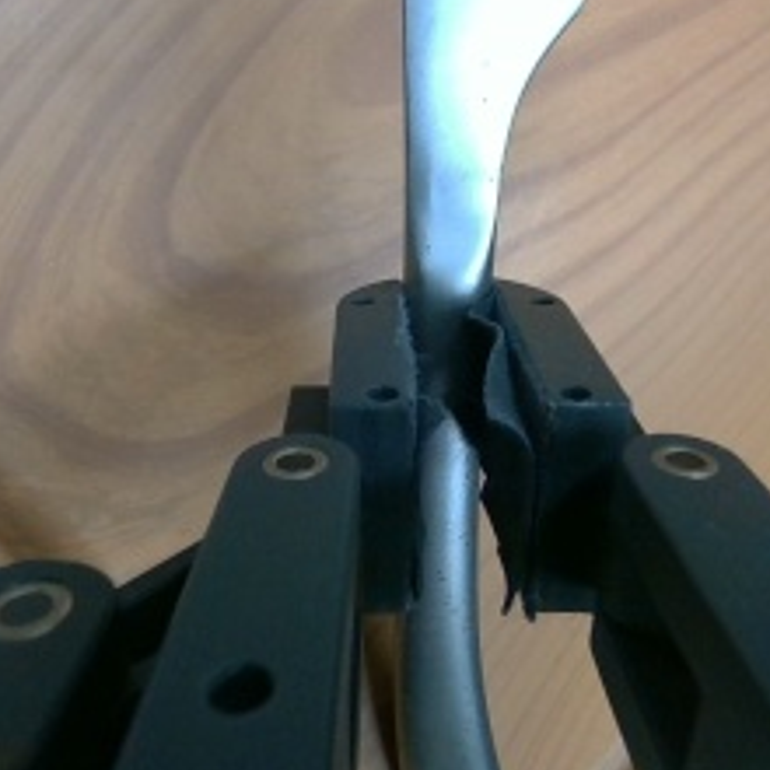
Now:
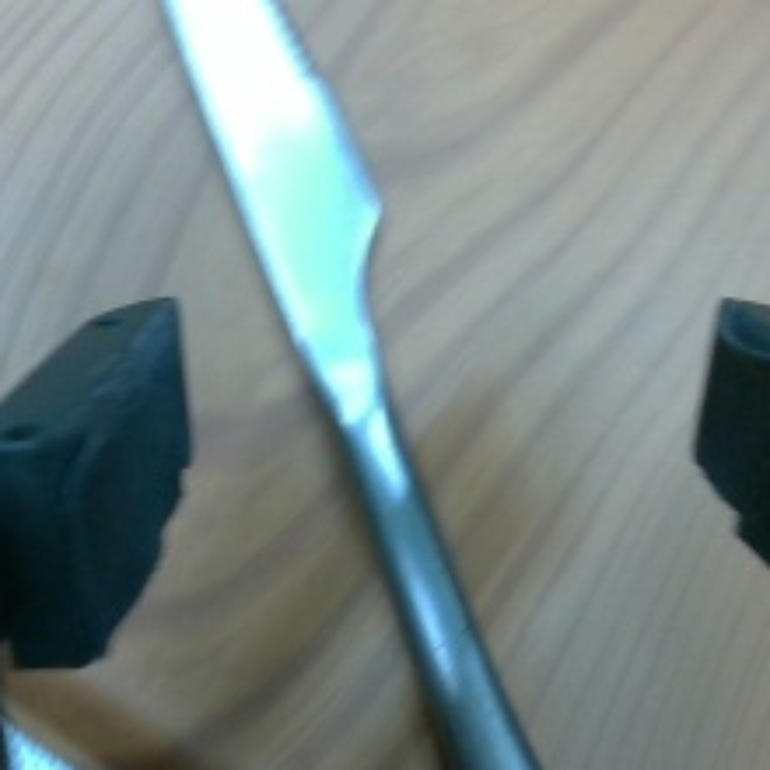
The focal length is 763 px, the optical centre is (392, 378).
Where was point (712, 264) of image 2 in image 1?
[685, 274]
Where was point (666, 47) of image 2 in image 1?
[709, 67]
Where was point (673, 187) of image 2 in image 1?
[677, 195]
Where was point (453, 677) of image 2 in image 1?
hidden
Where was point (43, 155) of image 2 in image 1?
out of view
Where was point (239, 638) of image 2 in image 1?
[194, 502]
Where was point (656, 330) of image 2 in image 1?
[628, 318]
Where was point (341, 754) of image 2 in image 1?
hidden
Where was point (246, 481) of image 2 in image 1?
[240, 348]
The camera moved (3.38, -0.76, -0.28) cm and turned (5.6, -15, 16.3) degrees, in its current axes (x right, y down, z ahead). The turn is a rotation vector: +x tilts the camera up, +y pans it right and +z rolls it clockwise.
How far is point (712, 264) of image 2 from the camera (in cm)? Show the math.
Match in image 1: (685, 274)
Lens distortion: small
With the camera's turn undone = (685, 274) rotated by (-5.6, 15, -16.3) degrees = (898, 221)
Parallax in x = 898 - 712 = 186 px
Pixels from centre = 898 - 392 = 506 px
Depth = (focal length * move right - pixels from centre * move ahead) / parallax = (763 * 3.38 - 506 * (-0.28)) / 186 = (2578.94 - (-141.68)) / 186 = 2720.62 / 186 = 14.6 cm
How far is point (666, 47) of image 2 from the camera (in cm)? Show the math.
Match in image 1: (709, 67)
Lens distortion: small
With the camera's turn undone = (709, 67) rotated by (-5.6, 15, -16.3) degrees = (847, 2)
Parallax in x = 847 - 666 = 181 px
Pixels from centre = 847 - 392 = 455 px
Depth = (focal length * move right - pixels from centre * move ahead) / parallax = (763 * 3.38 - 455 * (-0.28)) / 181 = (2578.94 - (-127.4)) / 181 = 2706.34 / 181 = 15.0 cm
